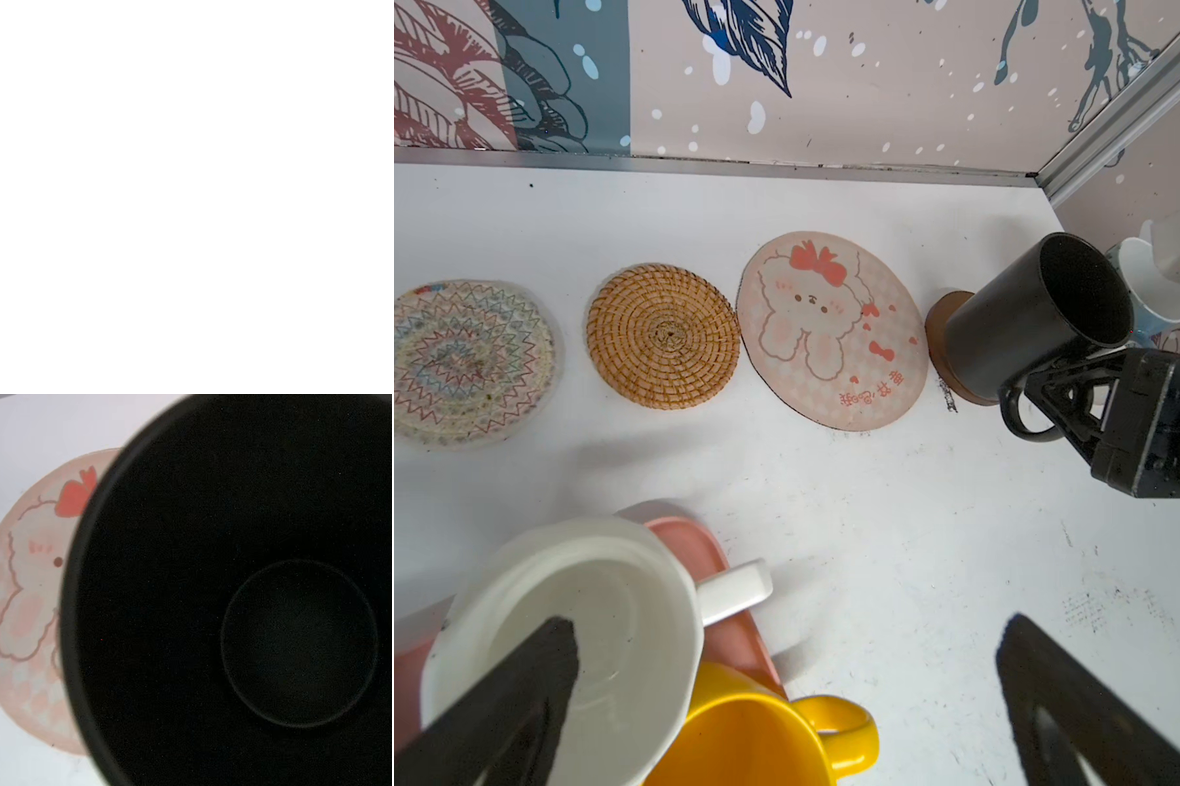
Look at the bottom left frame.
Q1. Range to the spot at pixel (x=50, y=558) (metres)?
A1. 0.235 metres

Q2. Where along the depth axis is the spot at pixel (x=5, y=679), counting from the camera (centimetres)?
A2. 22.5 centimetres

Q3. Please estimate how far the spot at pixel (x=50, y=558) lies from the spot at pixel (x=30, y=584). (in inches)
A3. 0.7 inches

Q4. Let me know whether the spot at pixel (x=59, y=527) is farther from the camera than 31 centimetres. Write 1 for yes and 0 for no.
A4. 0

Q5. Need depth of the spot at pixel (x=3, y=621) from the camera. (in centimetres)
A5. 23.4 centimetres

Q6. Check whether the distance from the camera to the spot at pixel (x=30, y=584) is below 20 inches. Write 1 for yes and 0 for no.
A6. 1

